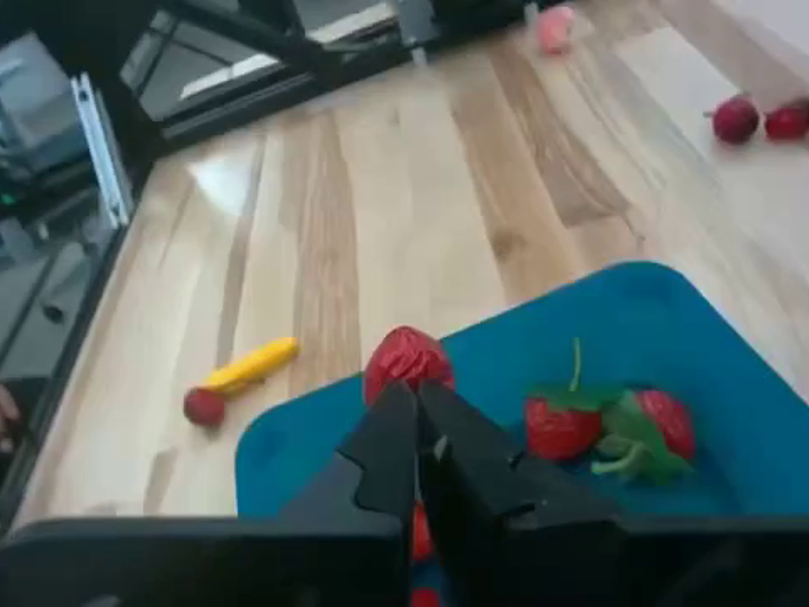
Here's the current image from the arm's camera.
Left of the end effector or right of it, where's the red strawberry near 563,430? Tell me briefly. I'd say right.
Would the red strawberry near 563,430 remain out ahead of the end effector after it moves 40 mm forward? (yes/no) Yes.
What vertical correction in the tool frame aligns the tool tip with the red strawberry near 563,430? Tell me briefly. Moving 70 mm down aligns it.
